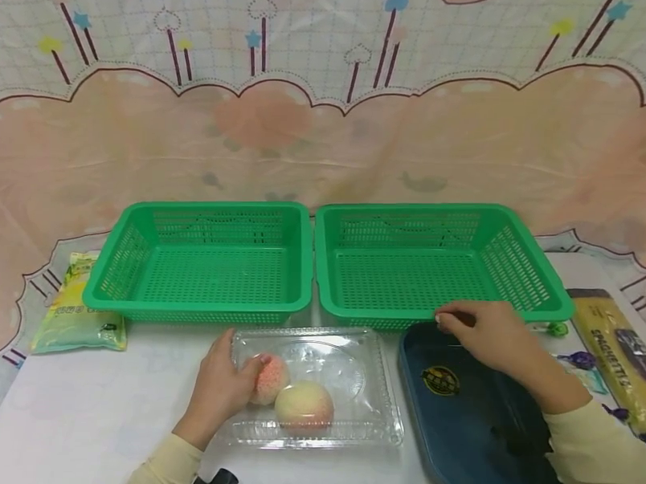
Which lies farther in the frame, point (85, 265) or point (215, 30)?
point (85, 265)

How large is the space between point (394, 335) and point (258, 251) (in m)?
0.321

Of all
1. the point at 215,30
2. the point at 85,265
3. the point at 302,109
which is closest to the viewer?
the point at 215,30

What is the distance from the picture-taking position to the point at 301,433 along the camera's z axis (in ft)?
1.548

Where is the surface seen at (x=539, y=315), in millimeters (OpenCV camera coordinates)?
(304, 117, 597)

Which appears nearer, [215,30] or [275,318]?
[215,30]

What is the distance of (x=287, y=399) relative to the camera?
48.1cm

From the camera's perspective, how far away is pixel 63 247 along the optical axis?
656mm

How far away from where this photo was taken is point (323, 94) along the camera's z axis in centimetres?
54.4

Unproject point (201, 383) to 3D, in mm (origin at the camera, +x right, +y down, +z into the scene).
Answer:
(-147, 190, 444)

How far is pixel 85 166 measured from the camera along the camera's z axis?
583mm

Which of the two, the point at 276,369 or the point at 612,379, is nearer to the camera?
the point at 276,369

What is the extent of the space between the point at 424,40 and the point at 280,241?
17.02 inches

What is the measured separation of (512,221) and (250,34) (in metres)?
0.523

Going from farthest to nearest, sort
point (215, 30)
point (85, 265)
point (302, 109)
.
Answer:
point (85, 265)
point (302, 109)
point (215, 30)

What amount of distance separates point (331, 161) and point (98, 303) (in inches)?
17.40

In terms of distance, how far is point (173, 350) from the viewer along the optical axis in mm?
584

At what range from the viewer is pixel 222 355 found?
466mm

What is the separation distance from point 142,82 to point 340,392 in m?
0.555

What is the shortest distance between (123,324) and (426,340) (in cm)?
49.7

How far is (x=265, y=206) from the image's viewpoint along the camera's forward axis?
723 mm

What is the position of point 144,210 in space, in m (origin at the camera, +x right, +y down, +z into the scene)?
(-0.335, -0.066, 0.684)

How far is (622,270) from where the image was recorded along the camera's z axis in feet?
2.429
